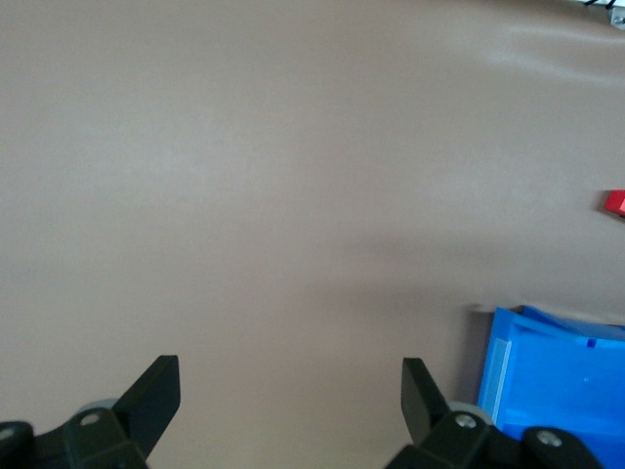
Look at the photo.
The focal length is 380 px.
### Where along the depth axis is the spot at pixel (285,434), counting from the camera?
67.4 centimetres

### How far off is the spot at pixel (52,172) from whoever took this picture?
61.2 centimetres

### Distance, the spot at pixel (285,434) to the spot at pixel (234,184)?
45.0 centimetres

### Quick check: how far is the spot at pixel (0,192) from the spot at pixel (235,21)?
47.4 centimetres

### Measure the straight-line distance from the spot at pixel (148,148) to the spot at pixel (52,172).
16.4 centimetres

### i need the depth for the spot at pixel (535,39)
61.0 centimetres

